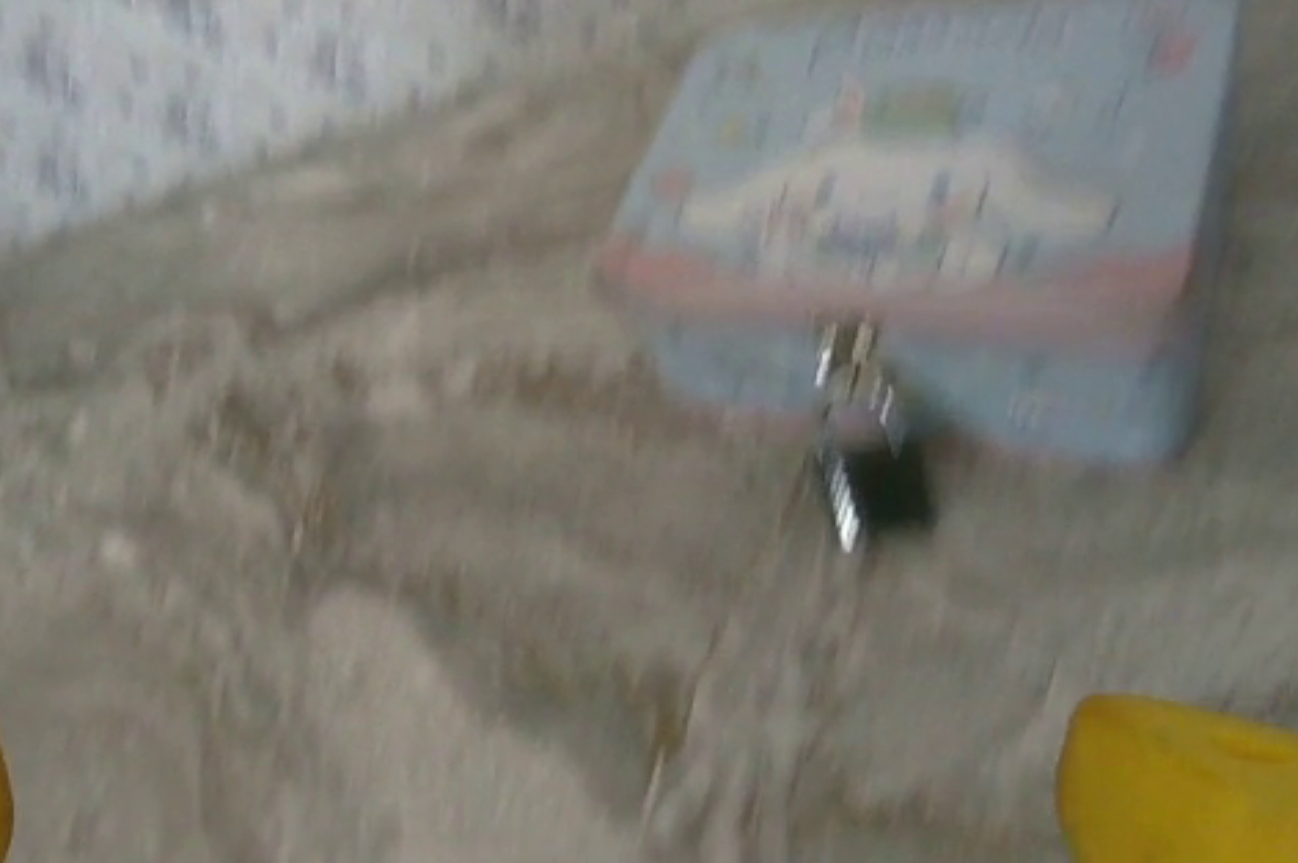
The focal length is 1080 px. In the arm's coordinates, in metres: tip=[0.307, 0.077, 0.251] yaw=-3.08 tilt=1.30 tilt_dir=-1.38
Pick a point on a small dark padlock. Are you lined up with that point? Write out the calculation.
Small dark padlock: at (870, 471)
Spot straight below the gripper: below the picture
Offset right in the picture ≈ 0.021 m
Offset up in the picture ≈ 0.176 m
Picture right, in the arm's axes = (cos(yaw), sin(yaw)) = (cos(-3.08), sin(-3.08)) = (-0.998, -0.062)
Picture up, in the arm's axes = (-sin(yaw), cos(yaw)) = (0.062, -0.998)
Move = offset right · picture right + offset up · picture up = 0.021 · (-0.998, -0.062) + 0.176 · (0.062, -0.998) = (-0.010, -0.177) m
Target = tip + move = (0.307, 0.077) + (-0.010, -0.177) = (0.297, -0.100) m
Length of the move = √((-0.010)² + (-0.177)²) = 0.177 m
Lined up (within 0.02 m)? 0.177 ≥ 0.02, so no
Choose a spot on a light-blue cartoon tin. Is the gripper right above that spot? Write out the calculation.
Light-blue cartoon tin: at (980, 177)
Spot straight below the gripper: below the picture
Offset right in the picture ≈ 0.078 m
Offset up in the picture ≈ 0.206 m
Picture right, in the arm's axes = (cos(yaw), sin(yaw)) = (cos(-3.08), sin(-3.08)) = (-0.998, -0.062)
Picture up, in the arm's axes = (-sin(yaw), cos(yaw)) = (0.062, -0.998)
Move = offset right · picture right + offset up · picture up = 0.078 · (-0.998, -0.062) + 0.206 · (0.062, -0.998) = (-0.065, -0.210) m
Target = tip + move = (0.307, 0.077) + (-0.065, -0.210) = (0.242, -0.133) m
Length of the move = √((-0.065)² + (-0.210)²) = 0.220 m
Lined up (within 0.02 m)? 0.220 ≥ 0.02, so no
